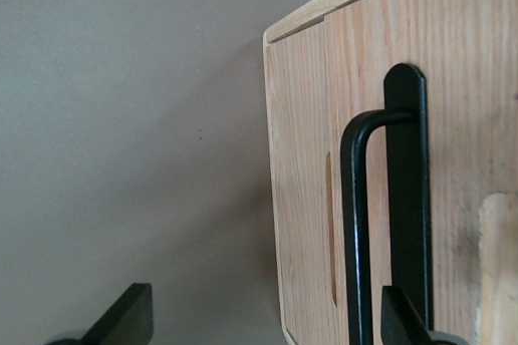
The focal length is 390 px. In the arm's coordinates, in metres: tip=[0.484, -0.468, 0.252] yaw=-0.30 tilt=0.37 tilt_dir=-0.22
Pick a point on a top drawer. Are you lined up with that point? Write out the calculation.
Top drawer: pixel (471, 91)
Going straight down, the gripper lands at: (190, 168)
Offset right in the picture: about 0.063 m
Offset up in the picture: about 0.075 m
Picture right, in the arm's axes = (cos(yaw), sin(yaw)) = (cos(-0.30), sin(-0.30)) = (0.955, -0.296)
Picture up, in the arm's axes = (-sin(yaw), cos(yaw)) = (0.296, 0.955)
Move = offset right * picture right + offset up * picture up = 0.063 * (0.955, -0.296) + 0.075 * (0.296, 0.955) = (0.082, 0.053) m
New position = tip + move = (0.484, -0.468) + (0.082, 0.053) = (0.566, -0.415) m
Distance to move = sqrt(0.082^2 + 0.053^2) = 0.098 m
Lined up (within 0.02 m)? 0.098 >= 0.02, so no
